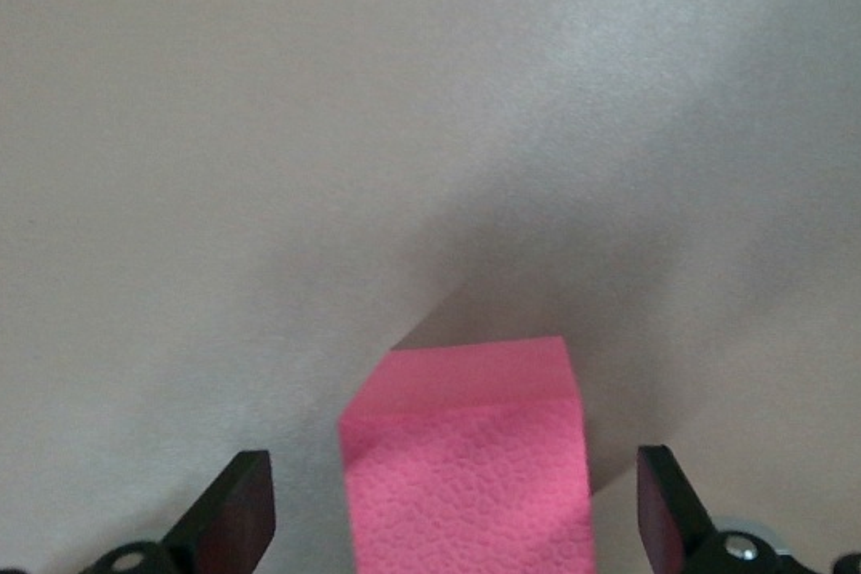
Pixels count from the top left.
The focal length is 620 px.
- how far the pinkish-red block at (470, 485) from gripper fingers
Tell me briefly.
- Measured at the fingertips, my distance to the pinkish-red block at (470, 485) is 1.6 centimeters.
